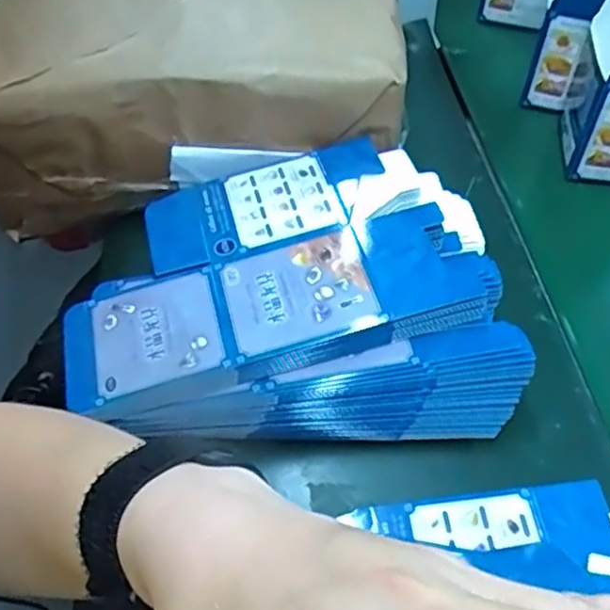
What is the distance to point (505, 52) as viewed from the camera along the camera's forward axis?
68.3cm

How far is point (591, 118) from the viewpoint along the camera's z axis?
513mm

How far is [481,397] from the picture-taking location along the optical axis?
0.398 meters

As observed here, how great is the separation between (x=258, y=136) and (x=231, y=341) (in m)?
0.162

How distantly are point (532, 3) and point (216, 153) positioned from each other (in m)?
0.388

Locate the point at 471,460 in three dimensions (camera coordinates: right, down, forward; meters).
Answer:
(0.099, 0.093, 0.411)

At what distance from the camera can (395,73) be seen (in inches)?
17.74

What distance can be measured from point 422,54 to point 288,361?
40.7 cm

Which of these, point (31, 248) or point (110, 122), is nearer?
point (110, 122)

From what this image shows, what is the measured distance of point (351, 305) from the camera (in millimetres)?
393

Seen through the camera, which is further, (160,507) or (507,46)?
(507,46)

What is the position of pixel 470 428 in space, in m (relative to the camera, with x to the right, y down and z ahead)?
(0.096, 0.072, 0.402)

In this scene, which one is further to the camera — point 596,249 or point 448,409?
point 596,249

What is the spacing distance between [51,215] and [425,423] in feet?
1.039

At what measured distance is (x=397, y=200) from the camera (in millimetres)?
444

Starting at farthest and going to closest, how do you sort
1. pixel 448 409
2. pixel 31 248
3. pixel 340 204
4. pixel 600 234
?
pixel 31 248
pixel 600 234
pixel 340 204
pixel 448 409

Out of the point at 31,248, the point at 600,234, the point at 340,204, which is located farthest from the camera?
the point at 31,248

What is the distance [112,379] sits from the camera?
0.384 meters

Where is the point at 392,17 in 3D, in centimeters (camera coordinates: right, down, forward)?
(6.7, -22.0, 52.8)

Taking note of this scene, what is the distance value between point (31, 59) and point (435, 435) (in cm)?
36.0

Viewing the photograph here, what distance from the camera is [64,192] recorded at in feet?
1.649

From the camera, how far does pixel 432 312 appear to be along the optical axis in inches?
15.35

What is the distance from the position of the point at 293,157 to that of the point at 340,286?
12.1 centimetres
